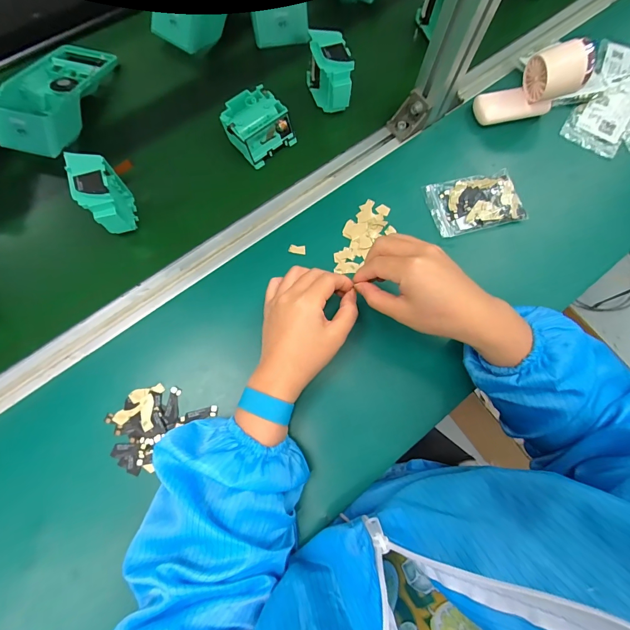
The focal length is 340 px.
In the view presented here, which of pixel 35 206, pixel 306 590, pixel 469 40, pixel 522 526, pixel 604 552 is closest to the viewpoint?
pixel 604 552

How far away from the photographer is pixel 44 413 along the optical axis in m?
0.366

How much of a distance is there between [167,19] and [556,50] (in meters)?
0.499

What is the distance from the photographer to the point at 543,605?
164 mm

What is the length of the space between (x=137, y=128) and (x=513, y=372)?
56.6 cm

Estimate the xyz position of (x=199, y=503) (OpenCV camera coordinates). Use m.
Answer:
(-0.096, 0.157, 0.287)

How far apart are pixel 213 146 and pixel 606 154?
0.525 m

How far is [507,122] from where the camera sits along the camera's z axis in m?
0.466

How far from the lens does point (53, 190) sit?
44.8cm

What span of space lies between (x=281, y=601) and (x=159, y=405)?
0.711 ft

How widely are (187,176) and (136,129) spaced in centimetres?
12.5

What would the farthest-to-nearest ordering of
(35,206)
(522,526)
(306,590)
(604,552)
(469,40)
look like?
(35,206), (469,40), (306,590), (522,526), (604,552)

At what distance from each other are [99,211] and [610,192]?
24.40 inches

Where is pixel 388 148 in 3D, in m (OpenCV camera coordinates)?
(0.101, -0.228, 0.472)

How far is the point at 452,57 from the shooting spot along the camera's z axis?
38.0 cm

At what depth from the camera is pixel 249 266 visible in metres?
0.420

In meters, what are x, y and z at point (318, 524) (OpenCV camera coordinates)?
(0.004, 0.216, 0.355)

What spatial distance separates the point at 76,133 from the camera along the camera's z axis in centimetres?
45.3

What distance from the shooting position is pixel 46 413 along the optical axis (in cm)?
36.6

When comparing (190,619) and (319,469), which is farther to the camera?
(319,469)

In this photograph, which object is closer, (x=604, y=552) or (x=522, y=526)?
(x=604, y=552)

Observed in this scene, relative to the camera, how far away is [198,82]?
51.4cm

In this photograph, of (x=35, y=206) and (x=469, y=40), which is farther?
(x=35, y=206)
